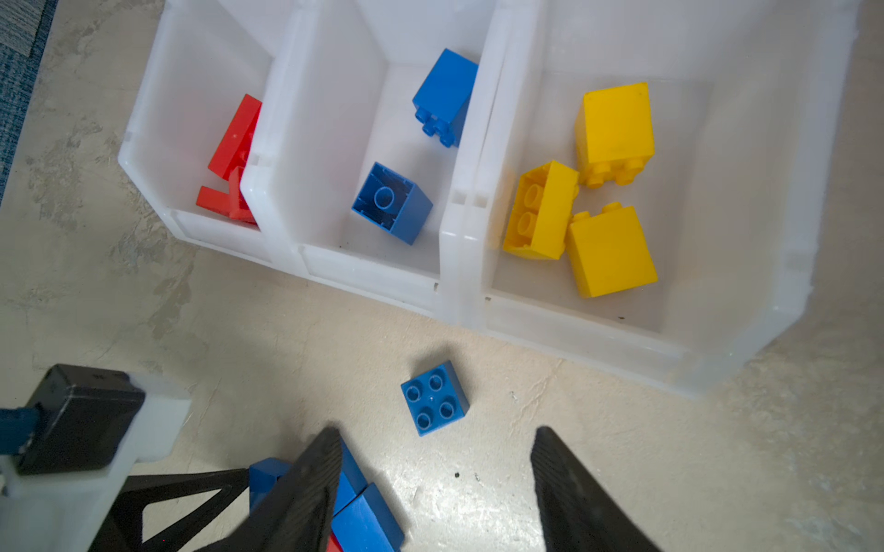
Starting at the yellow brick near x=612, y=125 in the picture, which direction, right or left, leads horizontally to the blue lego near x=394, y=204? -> Left.
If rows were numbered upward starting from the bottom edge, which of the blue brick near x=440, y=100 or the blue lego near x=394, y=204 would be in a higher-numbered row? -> The blue brick.
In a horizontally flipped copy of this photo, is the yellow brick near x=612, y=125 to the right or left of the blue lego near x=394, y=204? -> Left.
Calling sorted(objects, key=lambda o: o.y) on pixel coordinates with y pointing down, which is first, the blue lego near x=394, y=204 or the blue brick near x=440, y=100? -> The blue brick.
